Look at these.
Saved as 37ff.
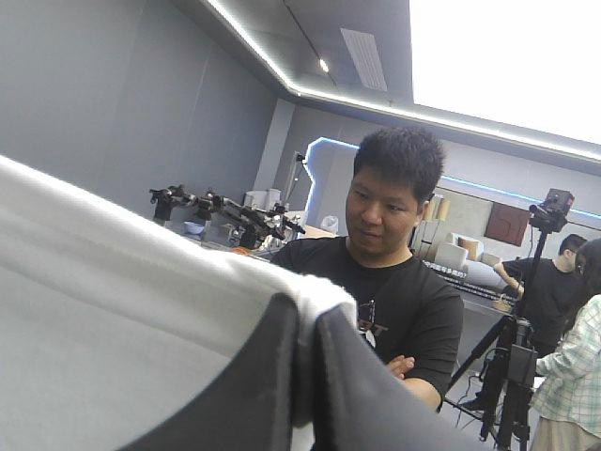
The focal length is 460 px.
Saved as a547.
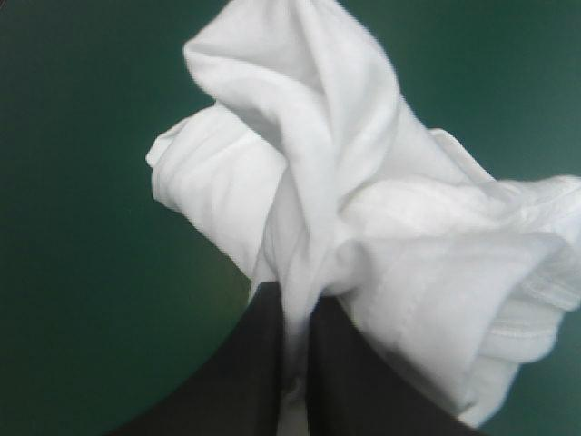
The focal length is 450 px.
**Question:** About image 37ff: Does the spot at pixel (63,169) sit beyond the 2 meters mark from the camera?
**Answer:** Yep.

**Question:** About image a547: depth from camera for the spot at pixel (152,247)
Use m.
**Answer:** 0.32 meters.

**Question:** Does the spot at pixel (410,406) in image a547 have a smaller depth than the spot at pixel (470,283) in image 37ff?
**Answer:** Yep.

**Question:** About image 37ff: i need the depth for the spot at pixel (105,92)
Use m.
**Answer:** 2.98 meters.

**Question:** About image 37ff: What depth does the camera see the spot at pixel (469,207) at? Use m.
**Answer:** 4.75 meters.

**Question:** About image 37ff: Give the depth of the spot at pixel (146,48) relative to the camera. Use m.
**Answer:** 3.18 meters.

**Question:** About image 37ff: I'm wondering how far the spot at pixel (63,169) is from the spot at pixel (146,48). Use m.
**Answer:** 0.99 meters.

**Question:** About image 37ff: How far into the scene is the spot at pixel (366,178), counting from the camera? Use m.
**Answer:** 0.84 meters.

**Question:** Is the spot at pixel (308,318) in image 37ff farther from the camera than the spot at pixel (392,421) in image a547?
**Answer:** Yep.

